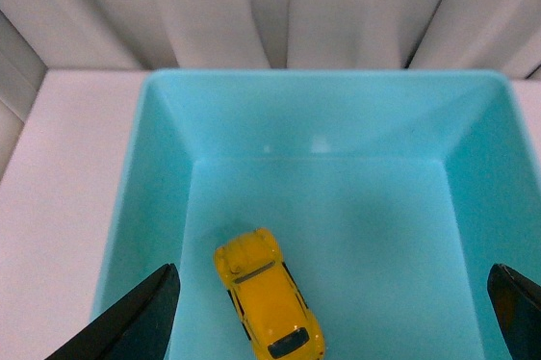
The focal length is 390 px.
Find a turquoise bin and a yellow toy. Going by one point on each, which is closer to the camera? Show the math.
Turquoise bin: at (393, 183), depth ≈ 33.8 cm
Yellow toy: at (281, 327), depth ≈ 24.1 cm
Comparison: 24.1 < 33.8
Closer to the camera: yellow toy
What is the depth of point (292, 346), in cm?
23.8
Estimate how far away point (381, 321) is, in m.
0.29
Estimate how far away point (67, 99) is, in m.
0.38
